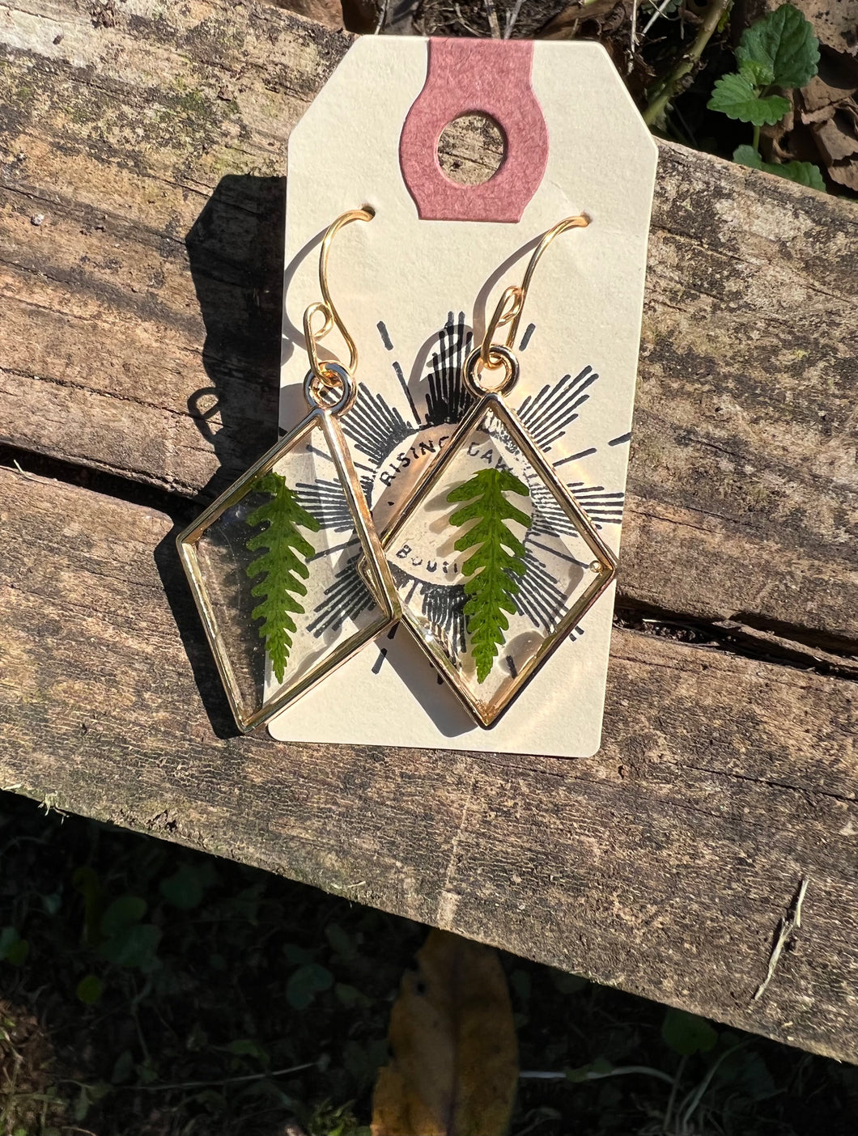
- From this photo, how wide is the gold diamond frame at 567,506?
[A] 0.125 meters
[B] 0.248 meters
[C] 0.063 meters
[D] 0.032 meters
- D
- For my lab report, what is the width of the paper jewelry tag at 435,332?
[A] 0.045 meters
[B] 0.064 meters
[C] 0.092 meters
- A
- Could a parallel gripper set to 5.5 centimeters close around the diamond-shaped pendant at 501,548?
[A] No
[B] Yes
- B
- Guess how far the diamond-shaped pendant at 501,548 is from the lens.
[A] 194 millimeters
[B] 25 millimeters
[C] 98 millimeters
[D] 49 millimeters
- A
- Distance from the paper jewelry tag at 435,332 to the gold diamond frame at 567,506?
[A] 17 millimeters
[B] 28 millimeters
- B
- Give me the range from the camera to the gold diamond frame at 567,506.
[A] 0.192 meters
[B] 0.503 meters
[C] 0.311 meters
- A
